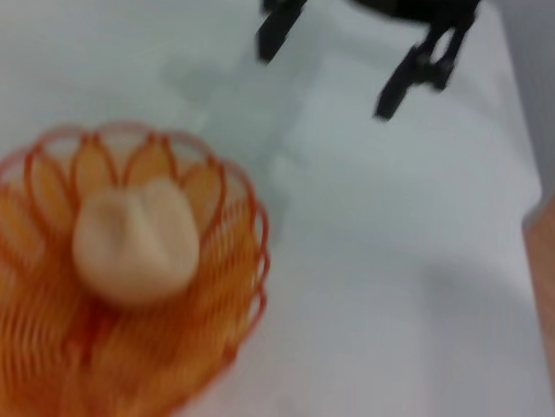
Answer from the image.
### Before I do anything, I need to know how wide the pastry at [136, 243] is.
About 5.6 cm.

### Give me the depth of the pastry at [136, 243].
About 28.0 cm.

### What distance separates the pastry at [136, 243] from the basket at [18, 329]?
About 6.0 cm.

